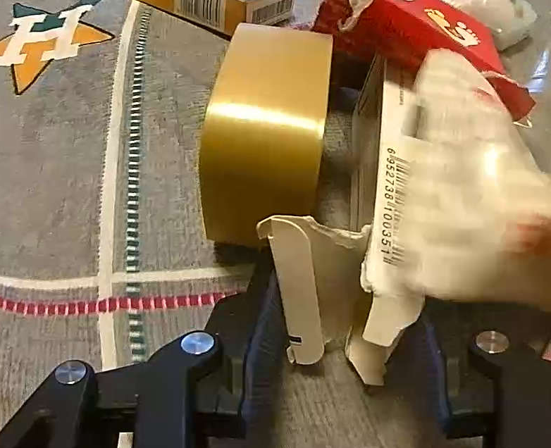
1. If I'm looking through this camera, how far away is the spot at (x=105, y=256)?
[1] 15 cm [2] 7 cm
[1] 15 cm
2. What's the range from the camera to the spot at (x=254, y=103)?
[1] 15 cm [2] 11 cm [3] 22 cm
[2] 11 cm
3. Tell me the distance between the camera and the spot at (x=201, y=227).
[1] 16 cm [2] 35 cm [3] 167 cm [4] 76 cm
[1] 16 cm
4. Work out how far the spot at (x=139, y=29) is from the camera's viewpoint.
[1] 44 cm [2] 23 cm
[2] 23 cm
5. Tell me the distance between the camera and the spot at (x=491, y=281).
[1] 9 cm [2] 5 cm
[1] 9 cm
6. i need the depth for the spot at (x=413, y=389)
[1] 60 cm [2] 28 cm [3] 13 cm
[3] 13 cm
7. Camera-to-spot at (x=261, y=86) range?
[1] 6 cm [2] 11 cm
[2] 11 cm
